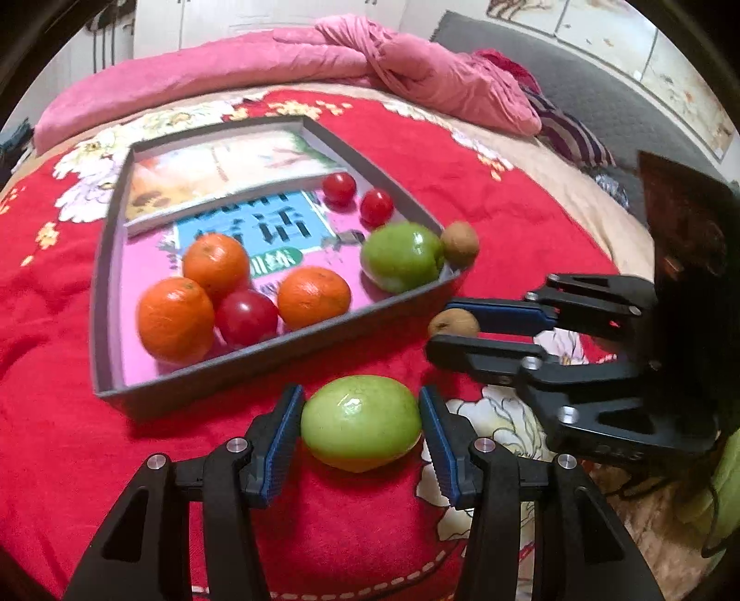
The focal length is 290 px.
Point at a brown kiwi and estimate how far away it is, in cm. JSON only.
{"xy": [459, 243], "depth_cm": 15.9}
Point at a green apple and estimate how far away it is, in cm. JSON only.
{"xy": [401, 255], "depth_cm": 15.3}
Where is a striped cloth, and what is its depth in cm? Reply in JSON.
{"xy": [574, 134], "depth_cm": 70.4}
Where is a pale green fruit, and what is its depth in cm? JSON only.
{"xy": [361, 423], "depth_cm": 9.6}
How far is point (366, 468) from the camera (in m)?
0.101
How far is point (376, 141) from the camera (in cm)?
32.0
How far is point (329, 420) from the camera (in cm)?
9.7
